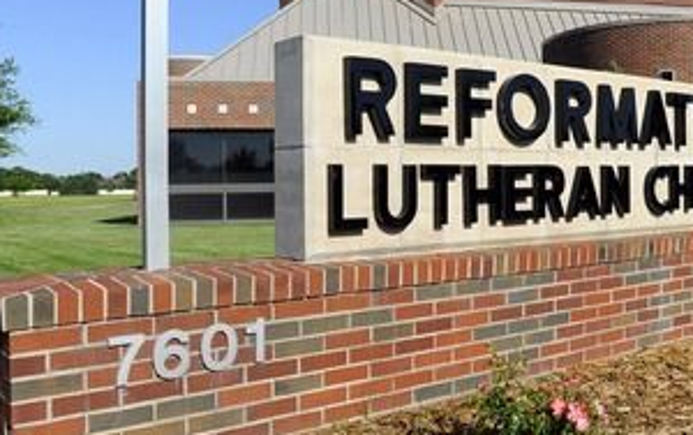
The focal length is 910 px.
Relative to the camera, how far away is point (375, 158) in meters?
5.38

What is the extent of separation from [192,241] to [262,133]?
8.74m

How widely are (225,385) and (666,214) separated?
159 inches

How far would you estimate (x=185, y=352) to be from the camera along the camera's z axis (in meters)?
4.53

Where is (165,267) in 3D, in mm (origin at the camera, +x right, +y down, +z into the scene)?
(-921, 249, 5106)

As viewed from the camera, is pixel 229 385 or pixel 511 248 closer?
pixel 229 385

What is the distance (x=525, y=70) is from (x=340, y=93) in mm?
1550

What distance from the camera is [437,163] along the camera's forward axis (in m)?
5.66

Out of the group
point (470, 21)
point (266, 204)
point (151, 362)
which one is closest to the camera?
point (151, 362)

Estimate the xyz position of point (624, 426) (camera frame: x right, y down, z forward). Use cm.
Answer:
(145, 110, 464)

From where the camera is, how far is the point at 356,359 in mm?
4994

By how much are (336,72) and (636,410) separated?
8.27ft

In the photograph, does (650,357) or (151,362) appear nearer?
(151,362)

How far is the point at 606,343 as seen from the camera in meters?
6.16

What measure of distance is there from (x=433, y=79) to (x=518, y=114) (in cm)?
81

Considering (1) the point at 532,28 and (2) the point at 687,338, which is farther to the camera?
(1) the point at 532,28

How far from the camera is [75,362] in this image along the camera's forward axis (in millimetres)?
4268

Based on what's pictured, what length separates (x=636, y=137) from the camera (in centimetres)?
687

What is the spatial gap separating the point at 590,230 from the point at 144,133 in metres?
3.21

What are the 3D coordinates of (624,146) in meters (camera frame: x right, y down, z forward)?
(2.14, -0.54, 6.76)

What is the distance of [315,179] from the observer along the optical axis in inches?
201

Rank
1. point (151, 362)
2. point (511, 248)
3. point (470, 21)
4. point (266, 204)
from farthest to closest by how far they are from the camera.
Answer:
1. point (470, 21)
2. point (266, 204)
3. point (511, 248)
4. point (151, 362)

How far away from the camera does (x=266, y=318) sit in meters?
4.71
